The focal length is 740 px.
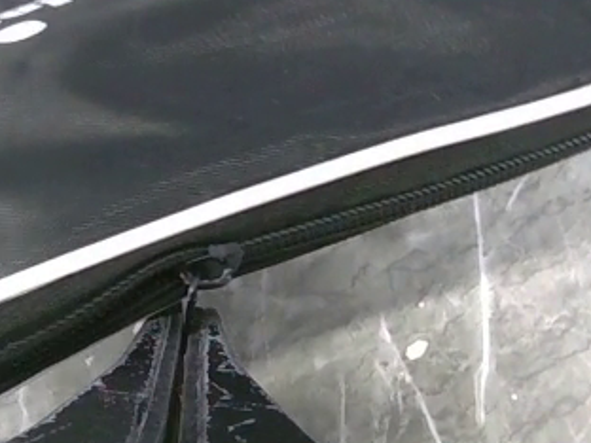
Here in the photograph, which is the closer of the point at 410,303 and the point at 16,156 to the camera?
the point at 16,156

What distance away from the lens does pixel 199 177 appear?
146 mm

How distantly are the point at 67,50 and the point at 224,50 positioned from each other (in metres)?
0.036

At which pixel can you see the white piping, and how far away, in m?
(415, 142), 0.147 m

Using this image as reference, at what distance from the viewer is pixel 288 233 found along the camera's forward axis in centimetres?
14.8

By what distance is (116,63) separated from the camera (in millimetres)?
160

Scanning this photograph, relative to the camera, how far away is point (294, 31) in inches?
6.34

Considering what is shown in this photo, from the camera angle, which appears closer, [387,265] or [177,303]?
[177,303]

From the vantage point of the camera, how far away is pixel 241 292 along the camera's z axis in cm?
24.0

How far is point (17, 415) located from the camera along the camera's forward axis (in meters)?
0.211

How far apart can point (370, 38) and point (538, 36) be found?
1.33 inches

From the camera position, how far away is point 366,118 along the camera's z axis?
0.151 meters

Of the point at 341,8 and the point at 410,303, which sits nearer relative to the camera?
the point at 341,8

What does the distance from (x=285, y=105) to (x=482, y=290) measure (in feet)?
0.454

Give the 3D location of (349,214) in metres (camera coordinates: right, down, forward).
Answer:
(0.011, -0.001, 0.151)

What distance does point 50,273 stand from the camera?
0.139 m

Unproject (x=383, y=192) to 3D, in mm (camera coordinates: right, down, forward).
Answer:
(17, -6, 150)

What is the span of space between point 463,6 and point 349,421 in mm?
136
